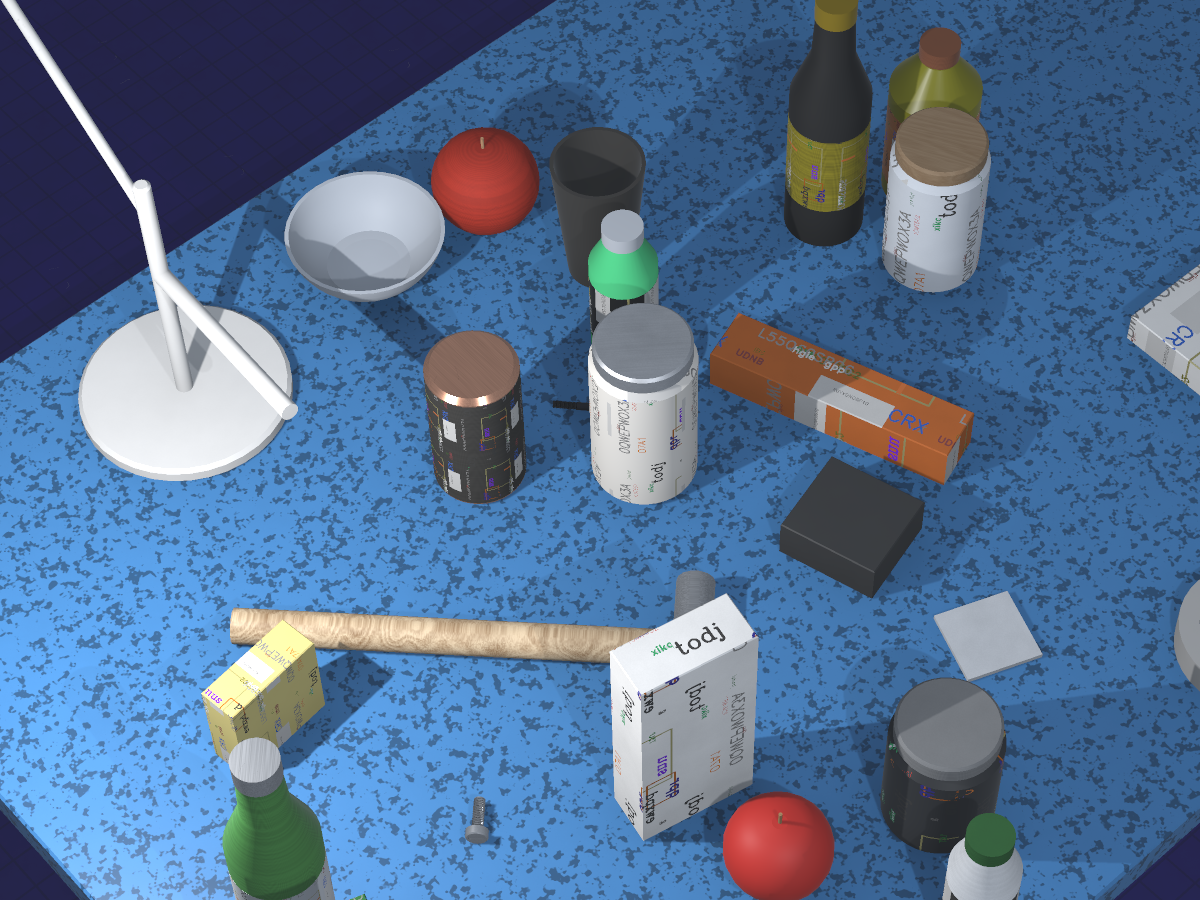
i need the depth for the box at (265, 692) Looks like 1.93 m.
Q: distance between the hammer at (462, 630) and the box at (265, 692)? 0.15 m or so.
What is the distance between the camera and the bolt at (477, 825)? That's 1.94 m.
Taking depth into account, what's the distance between the bolt at (477, 825) and the jar at (643, 403)? About 0.30 m.
Guess how far pixel (1191, 463) is from the lens. Roughly 2.12 m.
I'm wondering how far pixel (958, 279) is from pixel (1180, 321). Best guess: 0.16 m.
Estimate the distance between the camera and the jar at (643, 403). Approximately 2.00 m.
Next, the distance between pixel (866, 353) and pixel (1191, 463). 0.25 m or so.
